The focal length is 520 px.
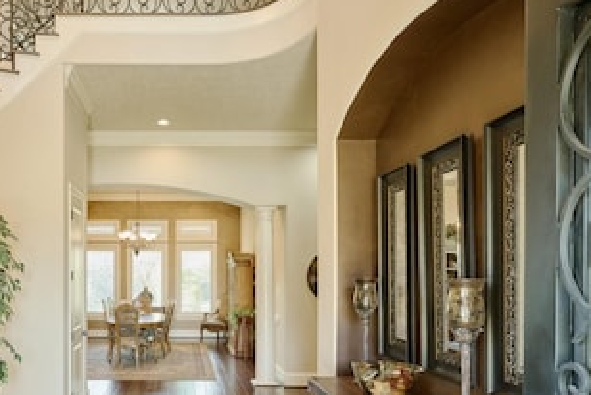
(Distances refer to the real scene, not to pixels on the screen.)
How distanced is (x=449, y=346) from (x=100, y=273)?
1031cm

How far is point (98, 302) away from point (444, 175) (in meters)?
10.4

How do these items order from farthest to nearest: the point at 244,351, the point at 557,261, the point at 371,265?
the point at 244,351 > the point at 371,265 > the point at 557,261

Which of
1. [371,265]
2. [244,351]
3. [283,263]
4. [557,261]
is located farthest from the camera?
[244,351]

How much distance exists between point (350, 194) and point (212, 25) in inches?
93.7

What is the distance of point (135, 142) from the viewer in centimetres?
649

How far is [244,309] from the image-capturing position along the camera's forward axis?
30.5ft

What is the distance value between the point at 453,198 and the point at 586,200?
1.41 meters

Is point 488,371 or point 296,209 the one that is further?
point 296,209

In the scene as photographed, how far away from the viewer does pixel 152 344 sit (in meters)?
9.15

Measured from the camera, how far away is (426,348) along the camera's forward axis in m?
2.95

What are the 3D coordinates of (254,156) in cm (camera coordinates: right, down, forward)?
(-58, -51, 693)

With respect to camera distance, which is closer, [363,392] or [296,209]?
[363,392]

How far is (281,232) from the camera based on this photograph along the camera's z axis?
7.06 m

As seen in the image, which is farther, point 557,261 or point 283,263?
point 283,263

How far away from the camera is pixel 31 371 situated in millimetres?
4068

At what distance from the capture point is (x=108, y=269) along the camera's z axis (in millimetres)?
11527

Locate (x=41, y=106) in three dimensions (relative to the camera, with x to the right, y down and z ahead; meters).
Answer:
(-2.31, -0.84, 4.50)

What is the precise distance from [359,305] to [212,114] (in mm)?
3574

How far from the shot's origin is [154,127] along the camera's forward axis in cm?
650

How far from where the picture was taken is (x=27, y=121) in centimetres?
443

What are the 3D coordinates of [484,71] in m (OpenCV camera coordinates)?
(0.78, -0.52, 2.63)

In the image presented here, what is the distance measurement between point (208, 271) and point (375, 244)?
29.2ft
